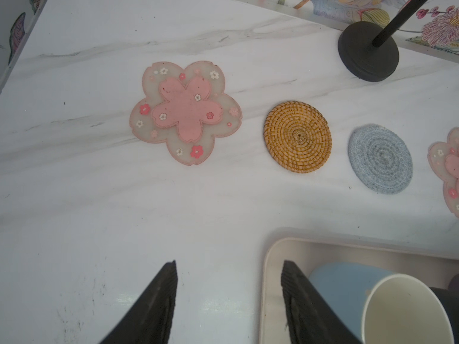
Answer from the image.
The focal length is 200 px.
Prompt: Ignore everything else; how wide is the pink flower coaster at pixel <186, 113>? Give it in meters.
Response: 0.148 metres.

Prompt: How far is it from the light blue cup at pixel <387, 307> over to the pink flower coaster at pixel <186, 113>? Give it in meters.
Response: 0.318 metres.

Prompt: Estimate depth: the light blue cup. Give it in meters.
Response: 0.212 metres.

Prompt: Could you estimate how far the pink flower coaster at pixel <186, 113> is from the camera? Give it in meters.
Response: 0.288 metres.

